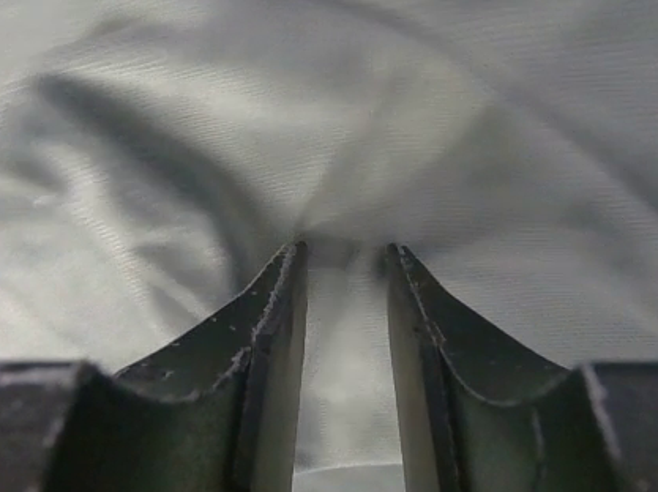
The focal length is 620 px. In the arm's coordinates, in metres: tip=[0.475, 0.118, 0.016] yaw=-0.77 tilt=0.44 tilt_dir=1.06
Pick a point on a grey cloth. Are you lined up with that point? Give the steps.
Grey cloth: at (523, 35)
Where the gripper would land: (347, 244)
Gap right in the picture: about 0.037 m
Gap up in the picture: about 0.054 m
Picture right, in the arm's axes = (cos(yaw), sin(yaw)) = (cos(-0.77), sin(-0.77)) = (0.718, -0.696)
Picture up, in the arm's axes = (-sin(yaw), cos(yaw)) = (0.696, 0.718)
Move = gap right * picture right + gap up * picture up = 0.037 * (0.718, -0.696) + 0.054 * (0.696, 0.718) = (0.064, 0.013) m
New position = tip + move = (0.475, 0.118) + (0.064, 0.013) = (0.539, 0.131) m
Length of the move = sqrt(0.064^2 + 0.013^2) = 0.065 m
Lined up (within 0.02 m)? 0.065 >= 0.02, so no
